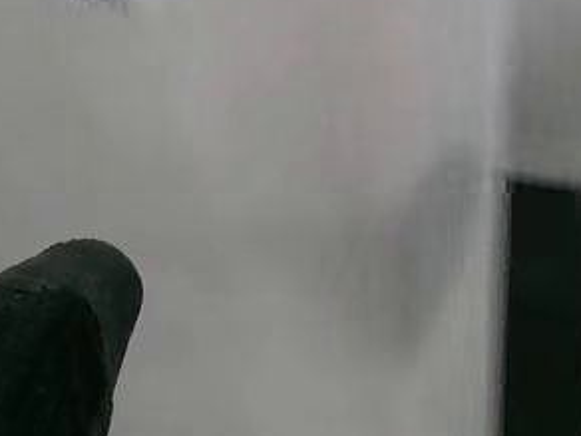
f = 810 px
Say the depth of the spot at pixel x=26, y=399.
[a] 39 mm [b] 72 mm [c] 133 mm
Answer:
[b]
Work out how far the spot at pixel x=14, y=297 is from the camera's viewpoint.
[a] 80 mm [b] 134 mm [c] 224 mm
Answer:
[a]
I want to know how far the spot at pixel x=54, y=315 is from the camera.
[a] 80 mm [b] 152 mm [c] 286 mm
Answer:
[a]
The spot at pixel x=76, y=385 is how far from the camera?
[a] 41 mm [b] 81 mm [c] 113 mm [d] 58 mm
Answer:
[b]
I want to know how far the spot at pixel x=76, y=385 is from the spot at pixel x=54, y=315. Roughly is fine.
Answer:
7 mm
